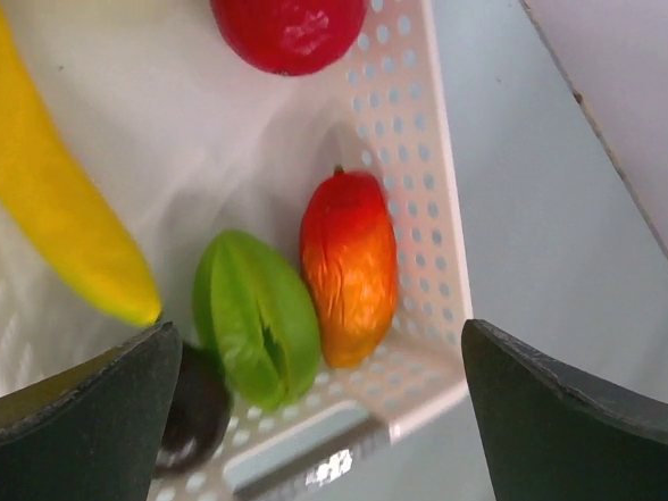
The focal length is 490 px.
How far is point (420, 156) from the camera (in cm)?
24.9
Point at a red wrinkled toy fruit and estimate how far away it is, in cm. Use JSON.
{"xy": [350, 258], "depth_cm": 25.9}
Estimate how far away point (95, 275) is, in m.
0.20
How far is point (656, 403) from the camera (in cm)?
8.4
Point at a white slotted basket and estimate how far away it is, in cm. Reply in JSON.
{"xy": [209, 141], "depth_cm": 25.9}
